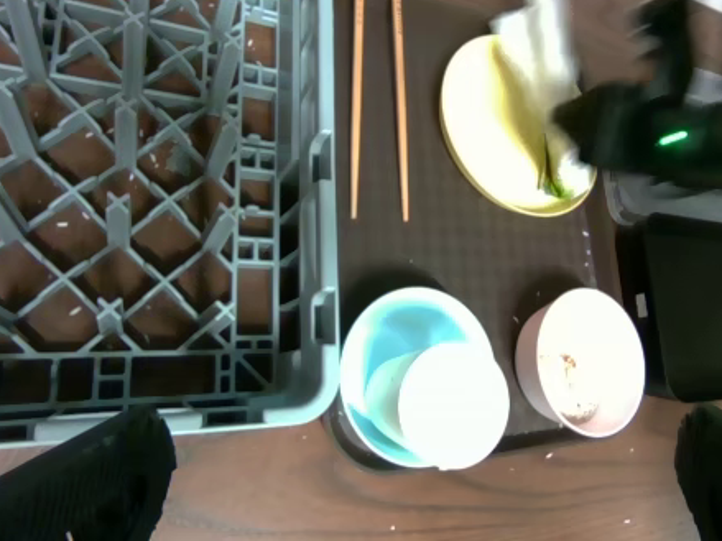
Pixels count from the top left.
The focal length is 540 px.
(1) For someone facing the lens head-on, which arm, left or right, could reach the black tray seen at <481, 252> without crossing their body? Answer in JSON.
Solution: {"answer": "left"}
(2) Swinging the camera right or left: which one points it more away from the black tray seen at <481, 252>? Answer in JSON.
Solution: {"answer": "left"}
